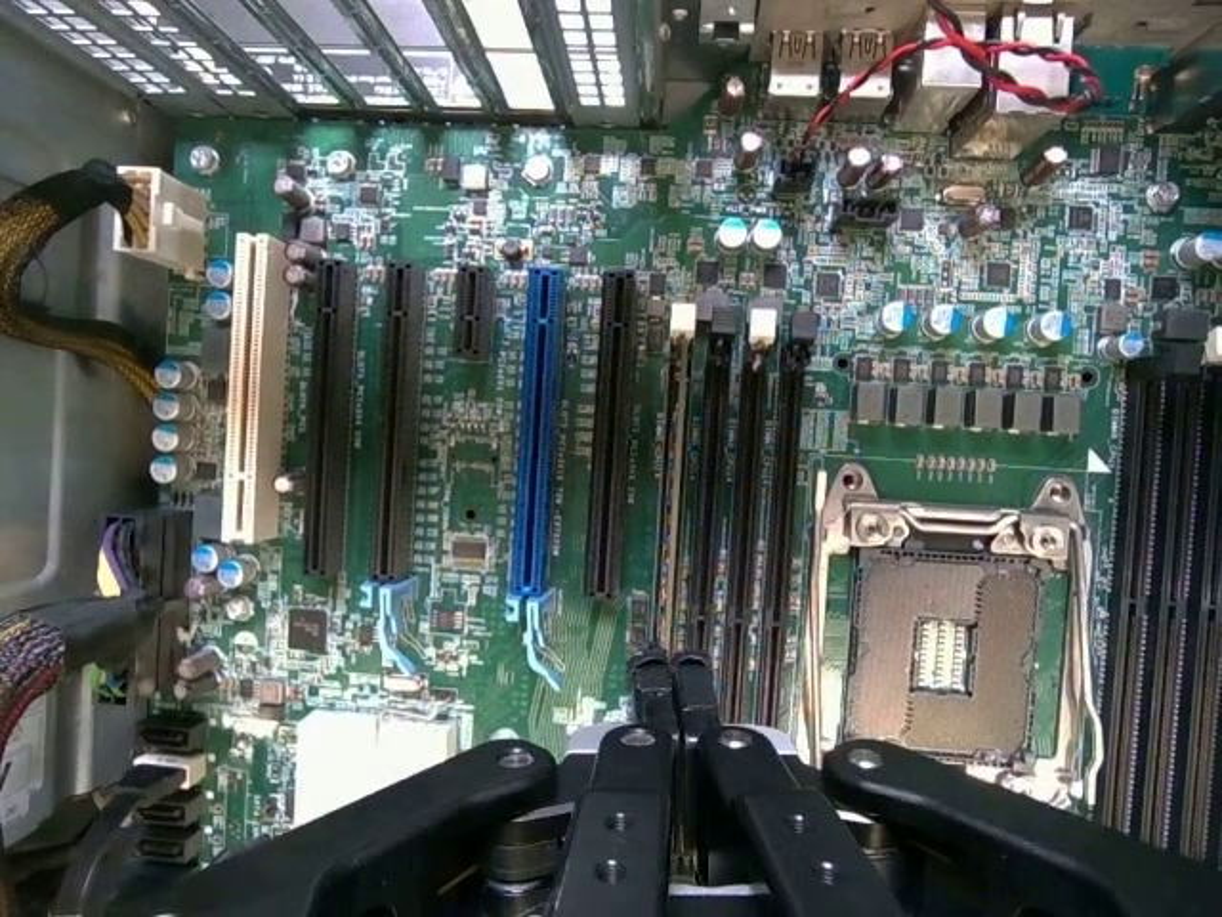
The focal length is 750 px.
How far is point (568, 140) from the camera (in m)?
0.21
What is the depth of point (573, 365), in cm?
21.5
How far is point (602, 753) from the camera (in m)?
0.11
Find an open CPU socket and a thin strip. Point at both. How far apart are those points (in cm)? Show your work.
Open CPU socket: pixel (946, 650), depth ≈ 20.7 cm
Thin strip: pixel (673, 478), depth ≈ 21.0 cm
Gap in the image plane ≈ 8.9 cm
Depth gap = 21.0 - 20.7 = 0.3 cm
Straight-line distance = √(gap in the image plane² + depth gap²) = √(8.9² + 0.3²) = 8.9 cm
